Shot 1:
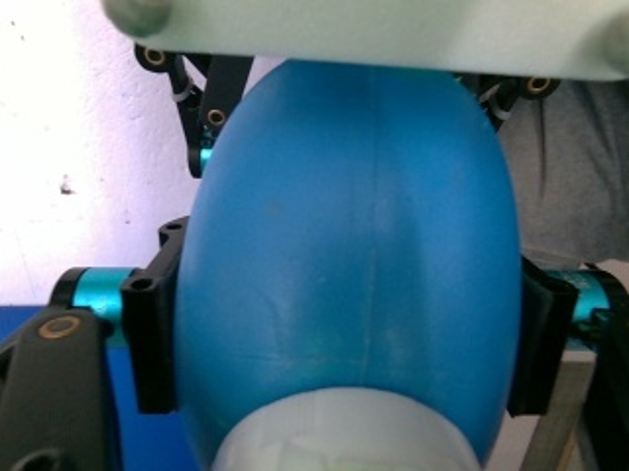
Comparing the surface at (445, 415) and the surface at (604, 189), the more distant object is the surface at (604, 189).
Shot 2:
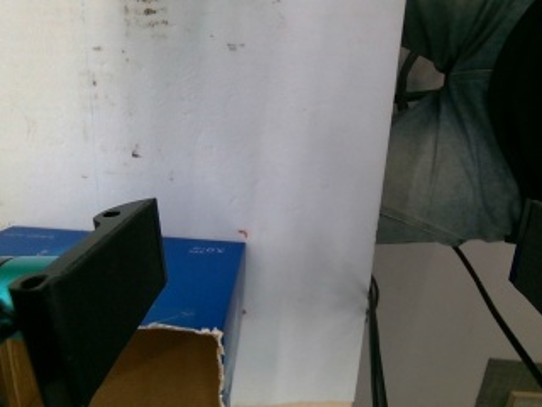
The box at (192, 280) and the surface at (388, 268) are 90.6 cm apart.
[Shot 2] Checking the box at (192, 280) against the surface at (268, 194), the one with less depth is the box at (192, 280).
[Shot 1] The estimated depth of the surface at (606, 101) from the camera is 34.3 cm.
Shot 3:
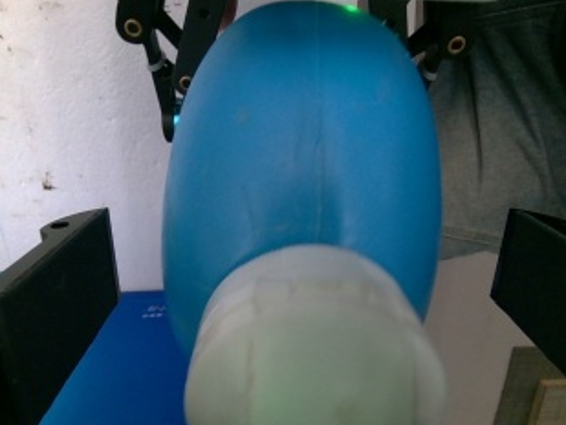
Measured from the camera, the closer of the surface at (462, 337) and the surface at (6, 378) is the surface at (6, 378).
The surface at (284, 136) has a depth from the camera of 7.6 cm.
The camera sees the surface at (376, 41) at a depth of 8.3 cm.
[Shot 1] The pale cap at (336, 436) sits 5.3 cm from the camera.
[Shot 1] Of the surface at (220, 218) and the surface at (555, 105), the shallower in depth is the surface at (220, 218).
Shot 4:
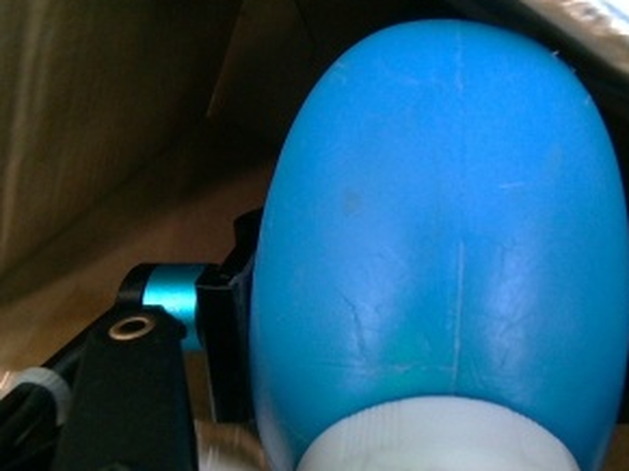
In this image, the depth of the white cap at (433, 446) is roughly 5.6 cm.
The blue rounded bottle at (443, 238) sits 6.8 cm from the camera.
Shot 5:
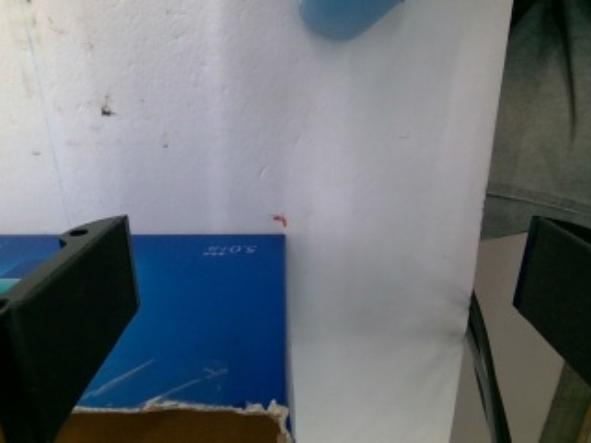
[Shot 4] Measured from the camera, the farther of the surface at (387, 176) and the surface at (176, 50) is the surface at (176, 50).
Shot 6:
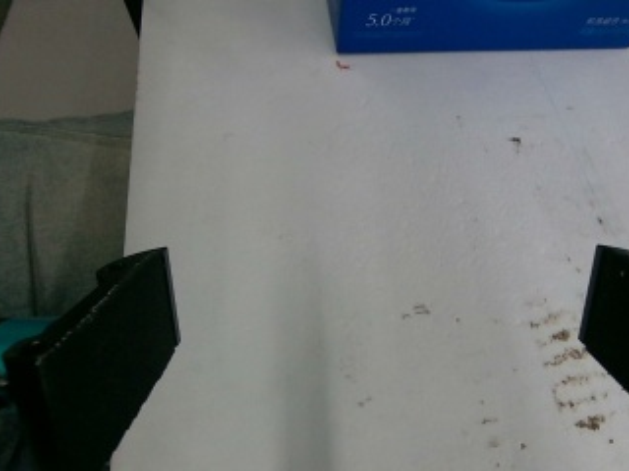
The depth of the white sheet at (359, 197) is 26.6 cm.
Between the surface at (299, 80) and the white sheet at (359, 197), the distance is 10.1 cm.
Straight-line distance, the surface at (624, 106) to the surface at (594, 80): 2.9 cm.
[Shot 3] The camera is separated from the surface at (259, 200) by 7.4 cm.
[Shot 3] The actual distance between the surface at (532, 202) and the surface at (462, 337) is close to 92.9 cm.
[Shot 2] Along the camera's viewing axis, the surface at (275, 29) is 35.0 cm out.
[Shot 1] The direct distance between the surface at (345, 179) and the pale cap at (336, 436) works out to 3.6 cm.
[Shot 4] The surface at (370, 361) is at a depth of 6.7 cm.
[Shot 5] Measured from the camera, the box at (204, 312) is 19.2 cm away.
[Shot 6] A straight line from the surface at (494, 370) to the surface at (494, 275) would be 5.4 cm long.
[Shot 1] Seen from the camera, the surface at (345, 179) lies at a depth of 6.5 cm.
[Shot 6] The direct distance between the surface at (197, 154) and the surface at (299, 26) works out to 13.6 cm.
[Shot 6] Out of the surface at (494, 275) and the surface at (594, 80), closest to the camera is the surface at (494, 275).
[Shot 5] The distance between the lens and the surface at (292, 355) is 31.9 cm.
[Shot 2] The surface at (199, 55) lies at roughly 35.9 cm from the camera.
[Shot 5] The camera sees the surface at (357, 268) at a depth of 29.6 cm.
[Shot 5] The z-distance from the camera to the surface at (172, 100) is 25.6 cm.
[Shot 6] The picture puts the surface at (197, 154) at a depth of 27.5 cm.
